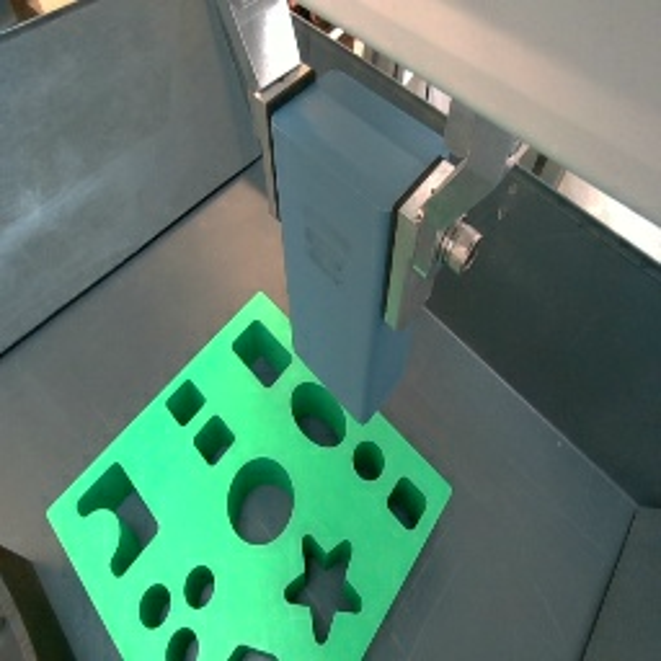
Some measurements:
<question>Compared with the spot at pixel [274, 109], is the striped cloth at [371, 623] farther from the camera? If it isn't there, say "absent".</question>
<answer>absent</answer>
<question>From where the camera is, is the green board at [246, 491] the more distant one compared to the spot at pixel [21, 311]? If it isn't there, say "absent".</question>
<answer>no</answer>
